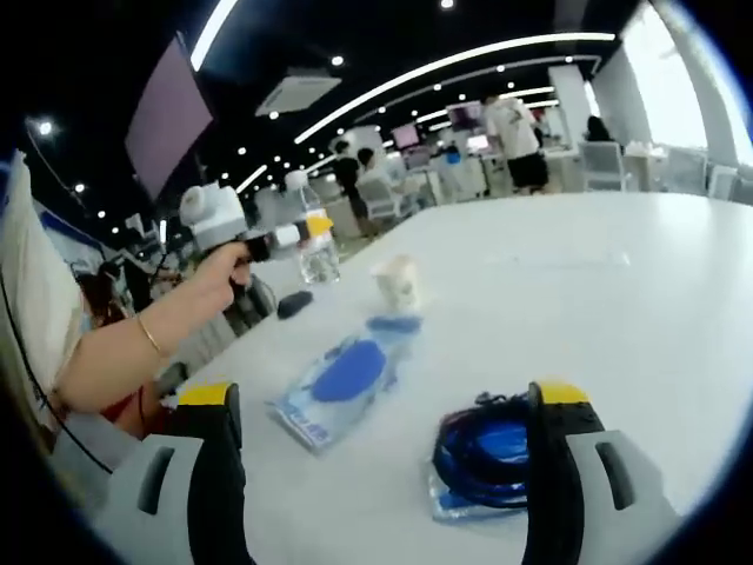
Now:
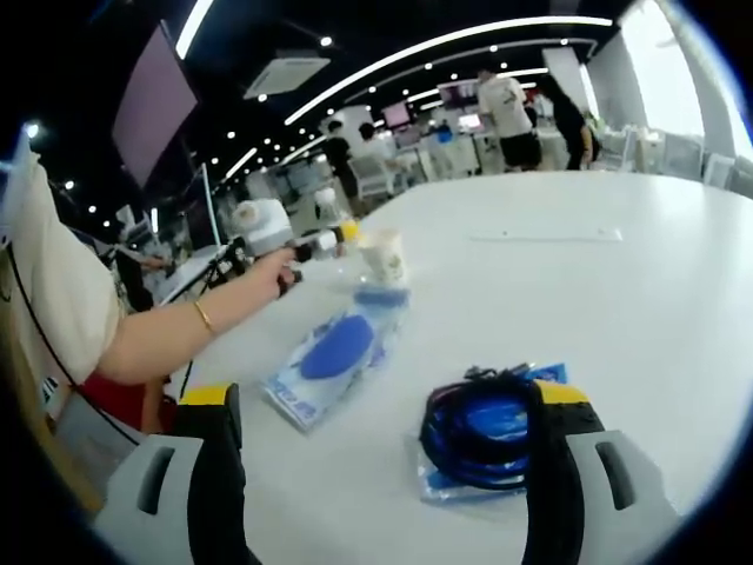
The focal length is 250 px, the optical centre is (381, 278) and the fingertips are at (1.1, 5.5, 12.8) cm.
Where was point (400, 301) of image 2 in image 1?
[413, 327]
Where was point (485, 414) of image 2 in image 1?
[495, 438]
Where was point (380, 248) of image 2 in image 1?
[393, 275]
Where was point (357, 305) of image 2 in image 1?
[369, 330]
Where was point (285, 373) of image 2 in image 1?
[296, 395]
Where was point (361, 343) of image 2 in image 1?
[373, 368]
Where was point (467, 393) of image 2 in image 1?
[479, 418]
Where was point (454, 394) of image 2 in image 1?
[466, 419]
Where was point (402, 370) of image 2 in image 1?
[414, 395]
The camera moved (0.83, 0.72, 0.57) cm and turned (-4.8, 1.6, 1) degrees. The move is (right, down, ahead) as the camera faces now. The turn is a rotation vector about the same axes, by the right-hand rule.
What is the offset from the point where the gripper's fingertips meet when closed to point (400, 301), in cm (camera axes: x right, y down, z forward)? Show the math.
Match in image 1: (413, 327)
Lens distortion: small
With the camera's turn undone = (413, 327) rotated by (4.8, -1.6, -1) degrees = (406, 305)
Parallax in x = 406 - 400 = 6 px, too small to triangulate
Estimated depth ≈ 33.2 cm
Right of the camera = (x - centre x) × depth / focal length = (400 - 381) × 33.2 / 250 = 2.5 cm
Down from the camera = (y - centre y) × depth / focal length = (301 - 278) × 33.2 / 250 = 3.1 cm
Offset = (right, down, depth) - fingertips = (2.5, 3.1, 33.2) - (1.1, 5.5, 12.8) = (1.4, -2.4, 20.4) cm
Between the fingers? no
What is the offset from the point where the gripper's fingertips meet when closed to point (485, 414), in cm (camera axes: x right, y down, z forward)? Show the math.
Match in image 1: (495, 438)
Lens distortion: too large to triangulate
Estimated depth ≈ 16.0 cm
Right of the camera ≈ 8.0 cm
Down from the camera ≈ 10.6 cm
Offset = (right, down, depth) - fingertips = (8.0, 10.6, 16.0) - (1.1, 5.5, 12.8) = (6.9, 5.1, 3.2) cm
Between the fingers? no
